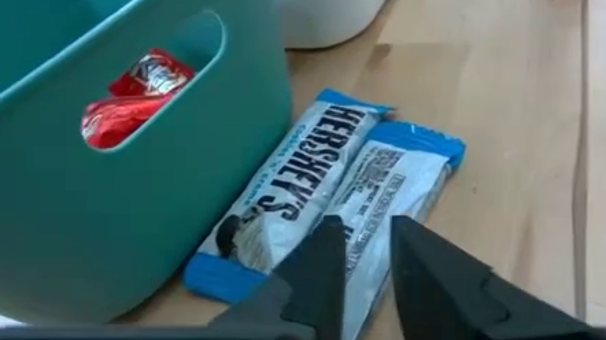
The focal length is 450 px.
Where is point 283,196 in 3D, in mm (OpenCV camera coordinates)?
(-6, 8, 137)

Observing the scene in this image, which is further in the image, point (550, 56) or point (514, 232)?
point (550, 56)

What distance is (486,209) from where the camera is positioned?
0.417 feet

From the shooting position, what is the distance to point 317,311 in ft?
0.205

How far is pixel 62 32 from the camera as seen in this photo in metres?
0.254

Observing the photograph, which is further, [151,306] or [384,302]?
[151,306]

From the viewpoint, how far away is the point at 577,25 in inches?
6.71

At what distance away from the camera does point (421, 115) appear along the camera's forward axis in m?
0.162

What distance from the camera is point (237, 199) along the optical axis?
15.2cm

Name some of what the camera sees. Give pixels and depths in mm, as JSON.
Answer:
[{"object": "teal basket", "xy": [50, 166], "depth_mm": 94}]

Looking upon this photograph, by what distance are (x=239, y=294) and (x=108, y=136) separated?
0.262ft

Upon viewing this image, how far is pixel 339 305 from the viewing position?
0.269ft

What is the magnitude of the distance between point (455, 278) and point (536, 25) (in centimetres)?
15.2

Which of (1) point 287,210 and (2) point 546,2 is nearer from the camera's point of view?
(1) point 287,210

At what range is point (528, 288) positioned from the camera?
108 millimetres

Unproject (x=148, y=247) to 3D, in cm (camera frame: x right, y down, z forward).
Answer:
(-4.3, 2.2, 12.7)

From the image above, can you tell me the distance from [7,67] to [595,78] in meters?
0.283
